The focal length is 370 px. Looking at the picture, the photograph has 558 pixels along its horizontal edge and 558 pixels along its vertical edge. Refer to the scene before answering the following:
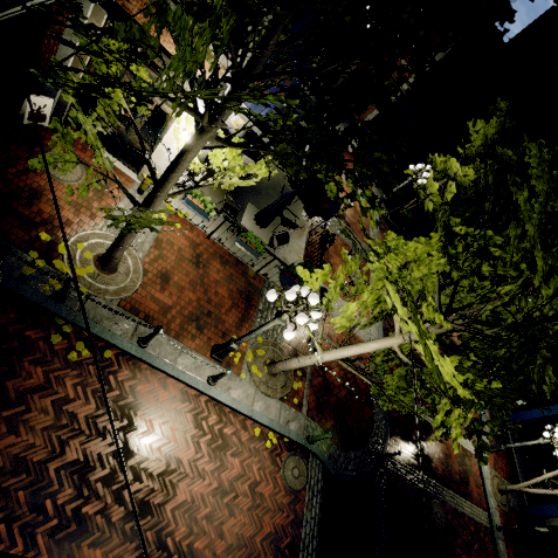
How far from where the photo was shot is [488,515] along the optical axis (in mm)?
16155

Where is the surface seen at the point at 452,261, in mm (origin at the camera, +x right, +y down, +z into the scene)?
(2688, -251, 5969)

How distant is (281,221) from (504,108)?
14017 millimetres

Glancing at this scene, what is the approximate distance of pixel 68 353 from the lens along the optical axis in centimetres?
752

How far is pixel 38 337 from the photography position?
7.27 meters

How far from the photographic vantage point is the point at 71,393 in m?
7.20

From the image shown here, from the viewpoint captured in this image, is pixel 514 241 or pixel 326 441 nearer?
pixel 514 241

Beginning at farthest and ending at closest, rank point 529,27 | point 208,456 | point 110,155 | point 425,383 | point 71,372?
point 529,27, point 110,155, point 208,456, point 71,372, point 425,383

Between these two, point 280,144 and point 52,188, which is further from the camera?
point 280,144

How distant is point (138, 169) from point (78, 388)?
6.40m

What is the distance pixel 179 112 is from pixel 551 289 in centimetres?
481

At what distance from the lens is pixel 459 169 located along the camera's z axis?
66.4 feet

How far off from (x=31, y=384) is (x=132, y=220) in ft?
13.1

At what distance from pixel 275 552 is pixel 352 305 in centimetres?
626

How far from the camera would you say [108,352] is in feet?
26.5

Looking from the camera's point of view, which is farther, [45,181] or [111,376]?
[45,181]

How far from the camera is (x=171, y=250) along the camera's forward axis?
10552 mm

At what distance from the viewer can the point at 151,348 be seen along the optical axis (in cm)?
870

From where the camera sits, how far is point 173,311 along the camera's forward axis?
31.6ft

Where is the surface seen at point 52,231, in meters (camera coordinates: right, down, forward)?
(-5.15, -1.06, 8.42)

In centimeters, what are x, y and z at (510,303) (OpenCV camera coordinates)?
(344, 39, 568)

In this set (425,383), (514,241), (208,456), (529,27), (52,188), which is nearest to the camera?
(52,188)

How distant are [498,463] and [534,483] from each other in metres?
2.26
